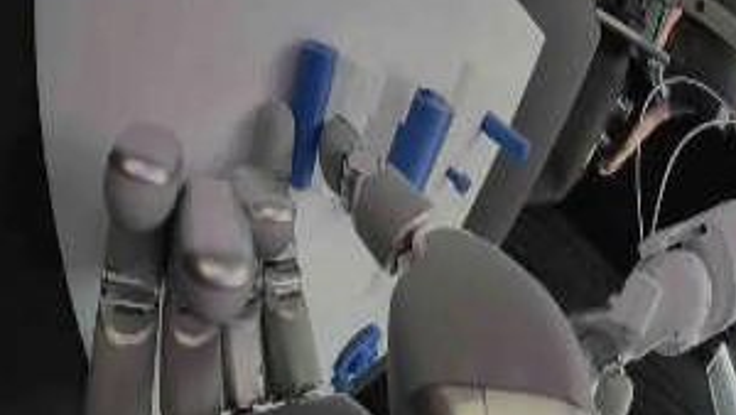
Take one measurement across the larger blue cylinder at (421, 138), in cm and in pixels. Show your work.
True span: about 2.1 cm
Opposite edges: (399, 130), (440, 146)
Apparent span = sqrt((440 - 399)^2 + (146 - 130)^2) = 44 px
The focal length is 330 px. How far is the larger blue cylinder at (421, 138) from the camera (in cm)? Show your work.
Depth = focal length * true span / apparent span = 330 * 2.1 / 44 = 15.8 cm
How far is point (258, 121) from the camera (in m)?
0.12
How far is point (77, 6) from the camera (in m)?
0.07
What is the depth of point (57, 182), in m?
0.08
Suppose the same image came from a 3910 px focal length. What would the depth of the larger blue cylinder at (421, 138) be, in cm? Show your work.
Depth = focal length * true span / apparent span = 3910 * 2.1 / 44 = 186.6 cm
